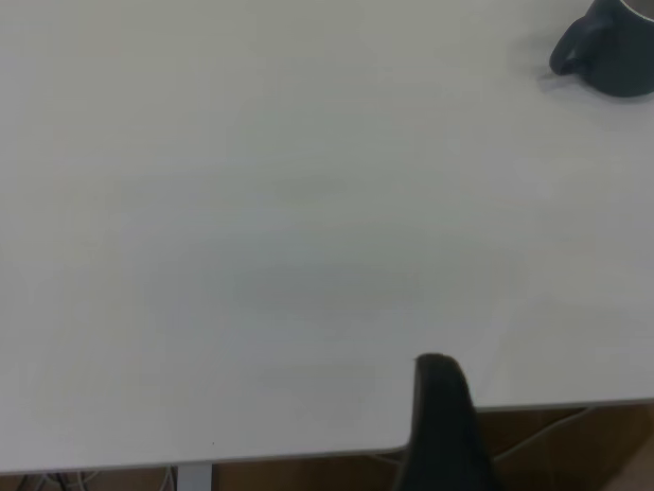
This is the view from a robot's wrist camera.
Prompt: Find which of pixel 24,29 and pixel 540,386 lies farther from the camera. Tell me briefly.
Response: Looks like pixel 24,29.

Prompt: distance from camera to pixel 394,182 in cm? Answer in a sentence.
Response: It's roughly 53.5 cm from the lens.

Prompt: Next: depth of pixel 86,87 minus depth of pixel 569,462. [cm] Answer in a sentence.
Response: I'd say -69.2 cm.

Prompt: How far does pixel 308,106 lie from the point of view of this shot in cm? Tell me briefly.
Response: About 56.6 cm.

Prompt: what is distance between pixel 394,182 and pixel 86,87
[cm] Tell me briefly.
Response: Estimated: 28.1 cm.

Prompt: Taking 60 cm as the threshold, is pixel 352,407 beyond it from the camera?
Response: No

